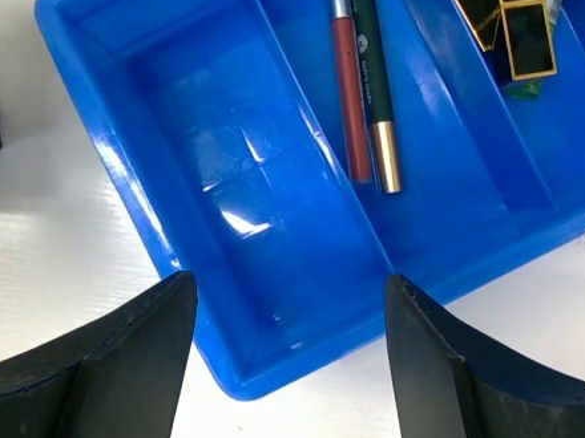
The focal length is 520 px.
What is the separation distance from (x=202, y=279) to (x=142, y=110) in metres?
0.108

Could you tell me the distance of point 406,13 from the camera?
0.964 ft

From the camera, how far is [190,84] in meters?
0.300

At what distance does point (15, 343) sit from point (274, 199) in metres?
0.174

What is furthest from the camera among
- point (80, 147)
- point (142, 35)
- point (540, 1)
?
point (80, 147)

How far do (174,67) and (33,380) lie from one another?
0.832 ft

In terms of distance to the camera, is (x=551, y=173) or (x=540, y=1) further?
(x=551, y=173)

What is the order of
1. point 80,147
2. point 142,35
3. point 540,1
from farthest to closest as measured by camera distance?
point 80,147
point 142,35
point 540,1

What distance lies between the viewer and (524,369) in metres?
0.079

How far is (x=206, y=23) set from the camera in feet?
0.973

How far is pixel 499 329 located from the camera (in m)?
0.303

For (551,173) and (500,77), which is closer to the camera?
(500,77)

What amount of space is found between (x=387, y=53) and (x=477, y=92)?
6.2cm

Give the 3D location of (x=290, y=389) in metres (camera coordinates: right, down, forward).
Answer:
(-0.001, 0.100, 0.306)

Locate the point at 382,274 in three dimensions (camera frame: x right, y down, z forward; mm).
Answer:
(49, 30, 283)

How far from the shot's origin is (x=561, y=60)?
0.961ft

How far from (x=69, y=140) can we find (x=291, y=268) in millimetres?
149

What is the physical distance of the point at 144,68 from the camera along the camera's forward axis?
11.79 inches

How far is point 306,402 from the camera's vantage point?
1.004ft

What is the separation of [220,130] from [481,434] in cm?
25.7

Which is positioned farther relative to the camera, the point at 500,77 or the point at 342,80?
the point at 342,80

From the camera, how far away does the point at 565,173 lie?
0.294 meters

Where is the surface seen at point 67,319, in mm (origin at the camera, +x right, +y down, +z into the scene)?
(-132, 59, 308)
